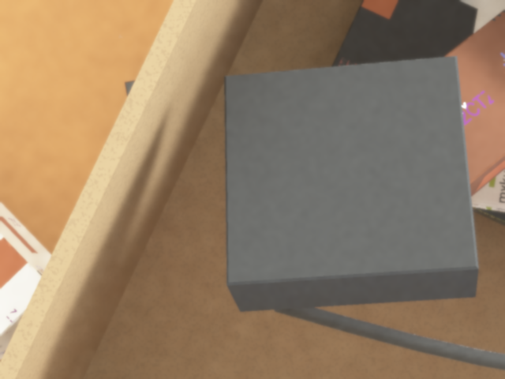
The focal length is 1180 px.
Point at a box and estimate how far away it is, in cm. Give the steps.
Location: (348, 186)
Opposite edges: (226, 192), (469, 176)
Apparent size = √((469 - 226)² + (192 - 176)²) = 244 px
True size ≈ 8.1 cm
Distance from the camera = focal length × true size / apparent size = 1180 × 8.1 / 244 = 39.2 cm
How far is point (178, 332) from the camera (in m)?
0.582
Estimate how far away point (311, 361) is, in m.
0.581
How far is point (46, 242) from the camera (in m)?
0.588
